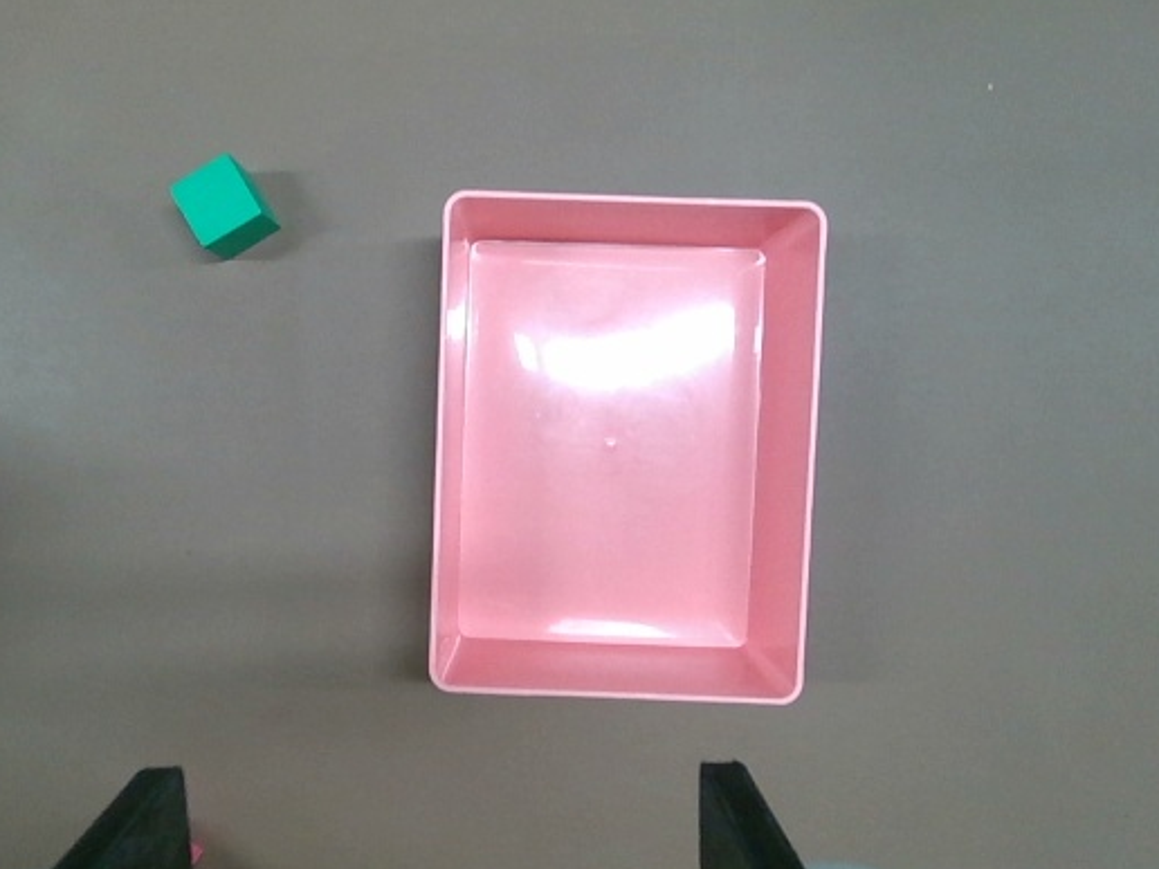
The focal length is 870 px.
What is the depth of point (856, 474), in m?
0.649
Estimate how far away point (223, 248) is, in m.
0.625
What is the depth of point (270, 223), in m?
0.629
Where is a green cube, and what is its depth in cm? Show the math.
Location: (218, 200)
Opposite edges: (200, 167), (248, 248)
Span in the image = √((248 - 200)² + (248 - 167)²) = 94 px
Actual span ≈ 6.4 cm
Distance from the camera = focal length · actual span / span in the image = 870 · 6.4 / 94 = 59.2 cm
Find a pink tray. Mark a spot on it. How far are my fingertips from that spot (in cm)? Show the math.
Where the fingertips would meet: pixel (444, 777), depth ≈ 16.4 cm
Pink tray: pixel (634, 335), depth ≈ 64.8 cm
Ahead = object depth - fingertip depth = 64.8 - 16.4 = 48.4 cm
Right of the fingertips ≈ 11.0 cm
Down from the fingertips ≈ -15.3 cm
Distance = √(ahead² + right² + down²) = √(48.4² + 11.0² + (-15.3)²) = 51.9 cm
